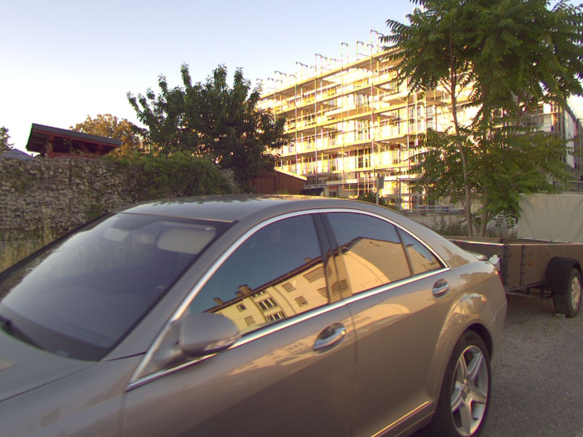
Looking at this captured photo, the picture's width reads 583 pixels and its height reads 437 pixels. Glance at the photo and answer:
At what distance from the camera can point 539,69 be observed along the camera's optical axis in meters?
10.2

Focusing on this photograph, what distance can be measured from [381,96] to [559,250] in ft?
111

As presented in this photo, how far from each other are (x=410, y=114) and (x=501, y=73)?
28.0 meters

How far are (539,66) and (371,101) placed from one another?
30.4 metres

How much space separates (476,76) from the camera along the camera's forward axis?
10.4 meters

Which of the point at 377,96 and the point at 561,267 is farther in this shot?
the point at 377,96

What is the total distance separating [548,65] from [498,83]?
0.89 meters

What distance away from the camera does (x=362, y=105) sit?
38429 mm

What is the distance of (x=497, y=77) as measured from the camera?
10367 millimetres

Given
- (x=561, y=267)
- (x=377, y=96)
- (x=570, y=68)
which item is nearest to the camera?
(x=561, y=267)

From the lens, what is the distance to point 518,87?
1180cm

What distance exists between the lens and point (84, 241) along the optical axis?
2627 millimetres

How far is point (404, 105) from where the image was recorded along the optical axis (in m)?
34.2

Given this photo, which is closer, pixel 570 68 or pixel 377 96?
pixel 570 68

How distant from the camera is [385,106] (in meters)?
34.8

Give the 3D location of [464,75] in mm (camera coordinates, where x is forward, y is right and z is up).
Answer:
(10606, 3637, 2958)

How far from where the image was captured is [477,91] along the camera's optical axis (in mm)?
12249

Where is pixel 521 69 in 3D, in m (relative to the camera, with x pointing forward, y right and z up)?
(10.15, 4.55, 2.90)

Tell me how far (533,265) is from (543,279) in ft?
1.40

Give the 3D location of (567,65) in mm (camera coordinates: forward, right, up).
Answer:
(10111, 5382, 2945)

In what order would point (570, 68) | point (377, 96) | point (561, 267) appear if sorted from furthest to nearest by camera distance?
point (377, 96), point (570, 68), point (561, 267)

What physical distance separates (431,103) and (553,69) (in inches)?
905

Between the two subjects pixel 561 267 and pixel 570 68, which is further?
pixel 570 68
